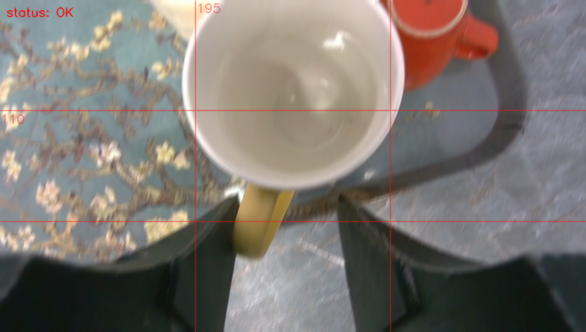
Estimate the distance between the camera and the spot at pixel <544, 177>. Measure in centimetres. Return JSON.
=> {"result_cm": 19.3}
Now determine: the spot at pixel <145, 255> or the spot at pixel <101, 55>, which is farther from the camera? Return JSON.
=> {"result": "spot at pixel <101, 55>"}
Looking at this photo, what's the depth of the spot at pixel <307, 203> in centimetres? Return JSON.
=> {"result_cm": 21.0}
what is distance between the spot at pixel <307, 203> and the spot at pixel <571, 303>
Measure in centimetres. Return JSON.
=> {"result_cm": 18.0}
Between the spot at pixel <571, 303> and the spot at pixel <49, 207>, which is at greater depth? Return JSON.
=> {"result": "spot at pixel <49, 207>"}
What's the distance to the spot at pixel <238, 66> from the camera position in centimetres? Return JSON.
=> {"result_cm": 12.1}
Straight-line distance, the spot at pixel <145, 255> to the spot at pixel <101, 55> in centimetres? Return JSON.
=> {"result_cm": 22.1}
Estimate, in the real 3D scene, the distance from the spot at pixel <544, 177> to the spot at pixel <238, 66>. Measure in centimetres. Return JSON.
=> {"result_cm": 20.5}
